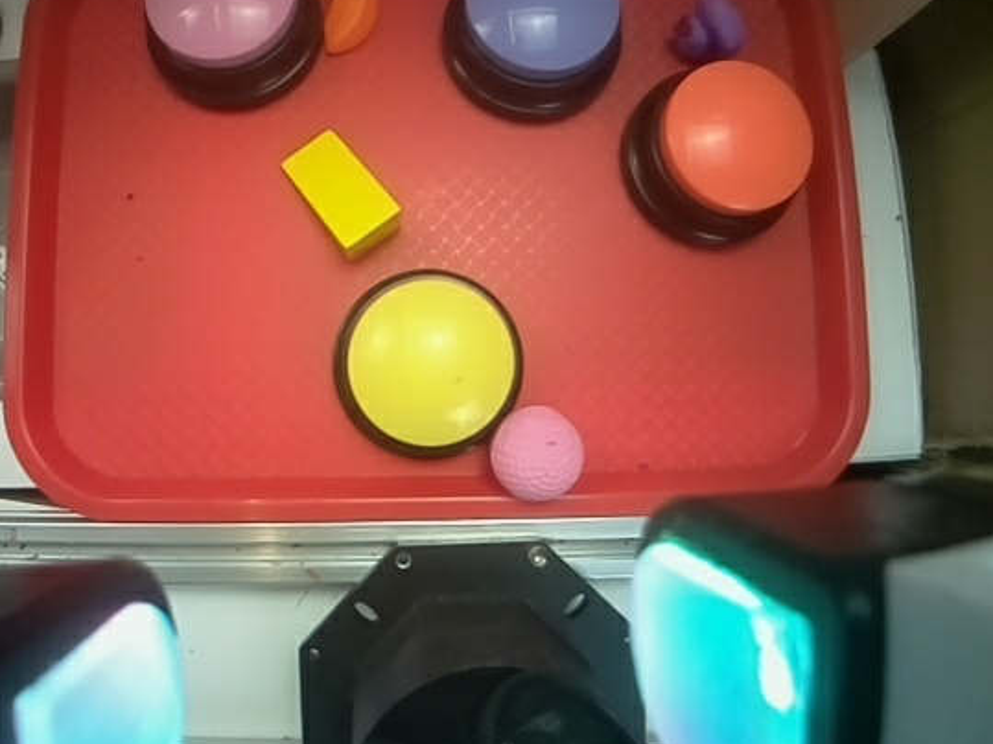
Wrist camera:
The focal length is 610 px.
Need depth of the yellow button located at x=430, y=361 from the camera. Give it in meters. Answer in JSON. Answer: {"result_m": 0.255}
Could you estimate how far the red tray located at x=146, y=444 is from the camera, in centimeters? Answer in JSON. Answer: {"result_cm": 28.8}
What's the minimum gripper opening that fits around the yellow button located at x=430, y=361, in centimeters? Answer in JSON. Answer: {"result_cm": 8.0}
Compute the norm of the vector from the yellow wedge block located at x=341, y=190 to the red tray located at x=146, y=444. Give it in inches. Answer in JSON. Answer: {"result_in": 6.0}
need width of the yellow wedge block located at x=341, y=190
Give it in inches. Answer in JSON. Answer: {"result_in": 1.2}
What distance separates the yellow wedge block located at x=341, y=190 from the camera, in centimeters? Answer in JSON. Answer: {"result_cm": 27.4}
